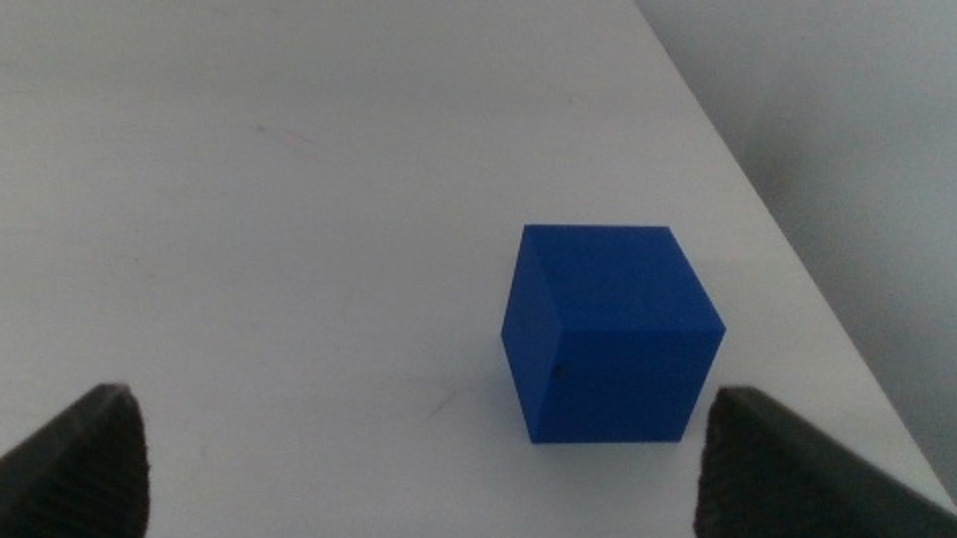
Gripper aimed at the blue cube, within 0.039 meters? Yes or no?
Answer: no
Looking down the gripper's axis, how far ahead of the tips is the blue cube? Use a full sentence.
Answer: The approach depth from the fingertips to the blue cube is about 0.140 meters.
